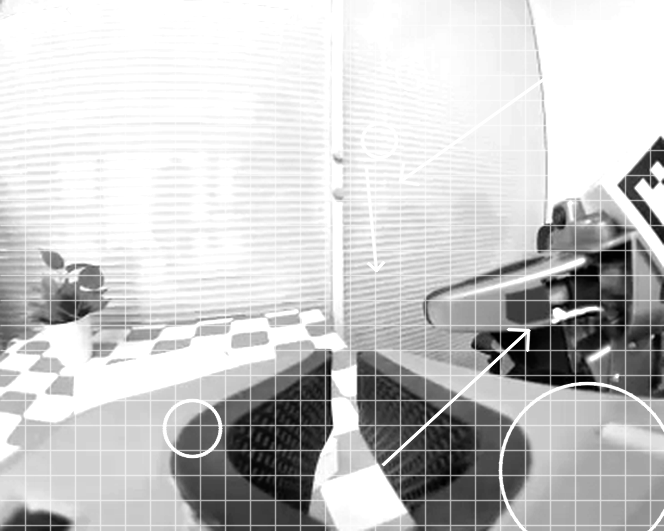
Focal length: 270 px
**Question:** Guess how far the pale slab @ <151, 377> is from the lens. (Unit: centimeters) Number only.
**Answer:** 40.7

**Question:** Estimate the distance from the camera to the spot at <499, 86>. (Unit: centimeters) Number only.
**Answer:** 90.8

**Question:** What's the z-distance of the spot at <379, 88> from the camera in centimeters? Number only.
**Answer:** 74.6

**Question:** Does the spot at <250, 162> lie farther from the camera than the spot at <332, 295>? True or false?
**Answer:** false

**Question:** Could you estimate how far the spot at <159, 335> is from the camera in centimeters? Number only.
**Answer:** 61.8

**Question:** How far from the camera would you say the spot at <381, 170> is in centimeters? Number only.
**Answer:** 80.9

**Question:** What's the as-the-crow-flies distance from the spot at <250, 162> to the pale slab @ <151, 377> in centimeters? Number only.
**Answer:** 53.9

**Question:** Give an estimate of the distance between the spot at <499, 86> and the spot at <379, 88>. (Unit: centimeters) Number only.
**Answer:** 63.9

